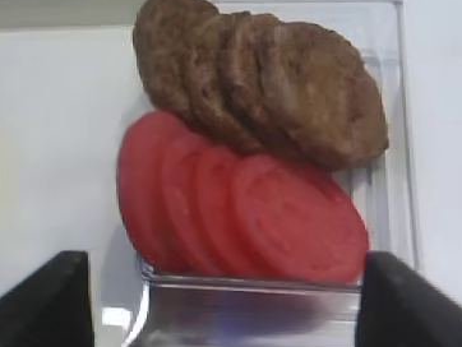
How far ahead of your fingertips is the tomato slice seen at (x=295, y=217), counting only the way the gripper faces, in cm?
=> Approximately 18.3 cm
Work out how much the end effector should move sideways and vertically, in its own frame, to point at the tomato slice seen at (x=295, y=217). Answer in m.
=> Right: 0.037 m and down: 0.072 m
